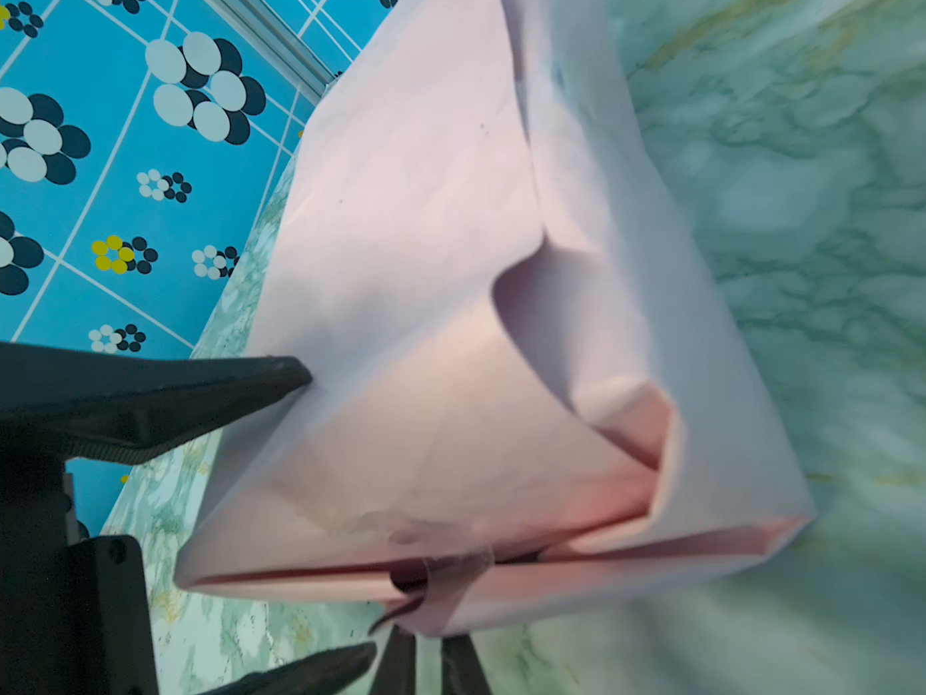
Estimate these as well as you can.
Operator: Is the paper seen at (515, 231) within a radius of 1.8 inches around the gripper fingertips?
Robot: nope
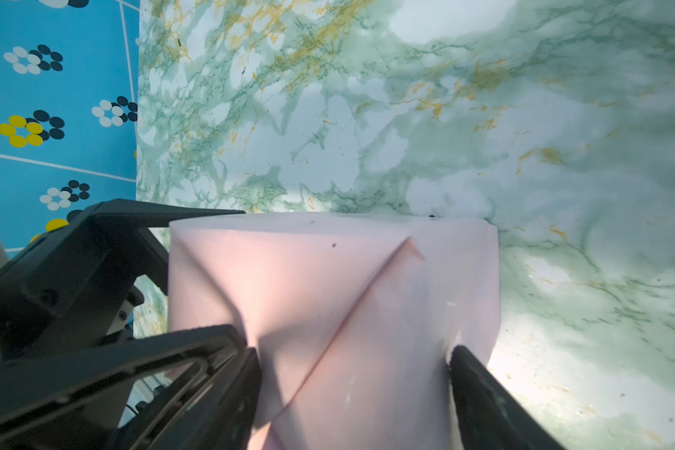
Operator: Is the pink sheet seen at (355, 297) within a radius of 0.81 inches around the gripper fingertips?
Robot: nope
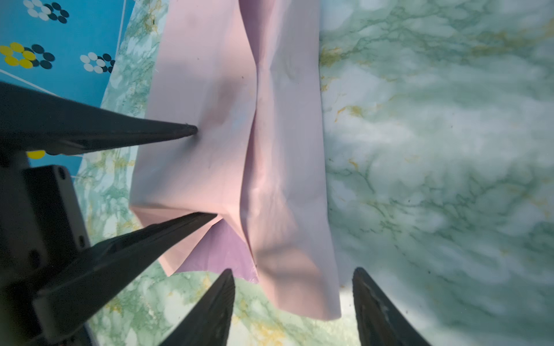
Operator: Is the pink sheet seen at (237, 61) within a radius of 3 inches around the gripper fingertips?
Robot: nope
